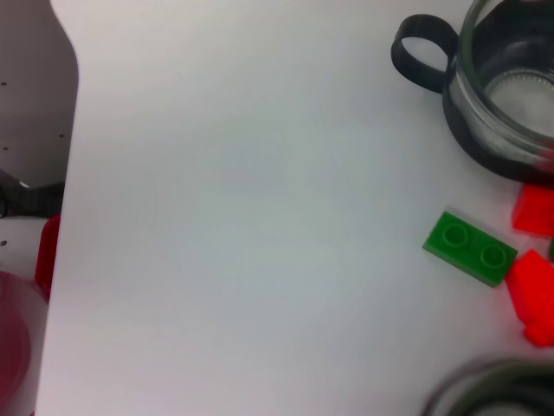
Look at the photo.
Query: If I drew a straight line from the teacup @ (506, 96) to the green block @ (472, 246), how long would it be? Answer in cm. Leave out the unit.
Result: 7.0
Query: How much distance separates the camera from the green block @ (472, 246)? Answer in cm. Leave out the unit.
Result: 20.7
Query: Please give distance of pixel (492, 211) from pixel (289, 56). Answer in cm. Leave out the unit.
Result: 11.4
